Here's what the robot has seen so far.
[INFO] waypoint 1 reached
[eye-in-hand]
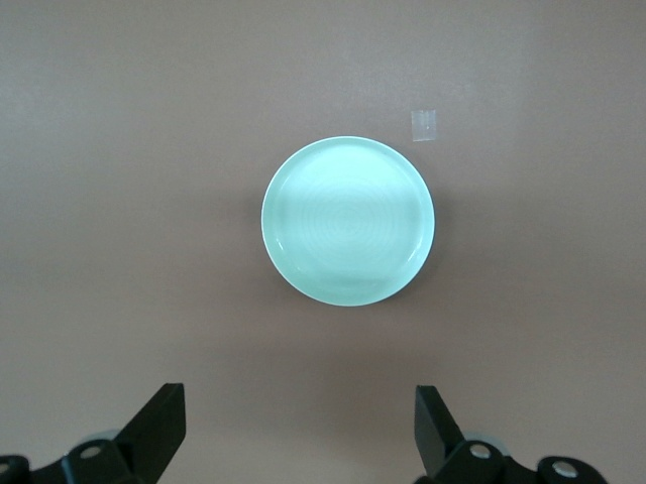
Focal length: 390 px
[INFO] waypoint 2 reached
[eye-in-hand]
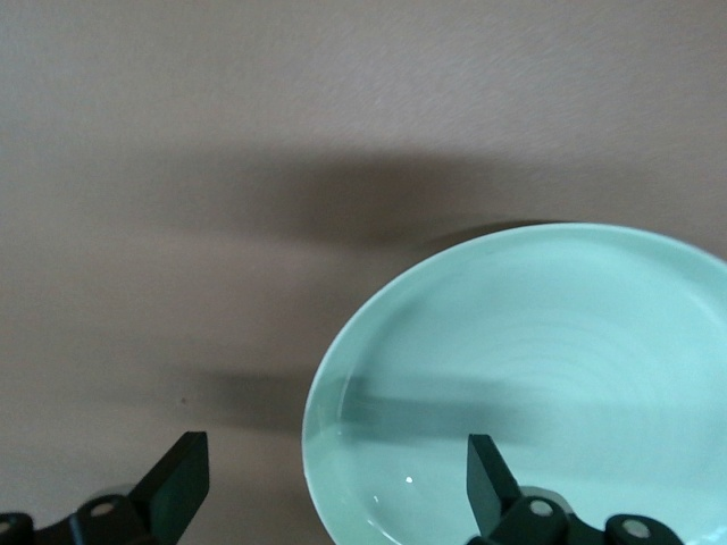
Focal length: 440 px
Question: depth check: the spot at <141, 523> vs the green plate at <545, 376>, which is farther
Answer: The green plate at <545, 376>.

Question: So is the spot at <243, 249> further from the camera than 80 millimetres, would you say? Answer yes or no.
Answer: Yes.

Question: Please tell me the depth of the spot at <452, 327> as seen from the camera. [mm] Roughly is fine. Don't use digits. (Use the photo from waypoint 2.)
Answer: One hundred seventy-two millimetres.

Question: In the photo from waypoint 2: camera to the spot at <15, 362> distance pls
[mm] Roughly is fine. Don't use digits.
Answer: Two hundred two millimetres.

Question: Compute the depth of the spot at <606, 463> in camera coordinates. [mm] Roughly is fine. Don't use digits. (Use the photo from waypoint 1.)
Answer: Four hundred seventy-six millimetres.

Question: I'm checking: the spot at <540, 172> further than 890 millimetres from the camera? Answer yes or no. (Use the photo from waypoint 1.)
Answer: No.

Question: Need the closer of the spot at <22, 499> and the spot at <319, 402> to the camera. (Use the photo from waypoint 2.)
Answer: The spot at <319, 402>.

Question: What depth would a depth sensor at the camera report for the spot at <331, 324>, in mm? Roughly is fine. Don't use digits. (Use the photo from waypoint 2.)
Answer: One hundred eighty millimetres.

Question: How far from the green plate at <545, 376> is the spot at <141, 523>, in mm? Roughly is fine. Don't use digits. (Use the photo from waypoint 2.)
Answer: One hundred forty-five millimetres.

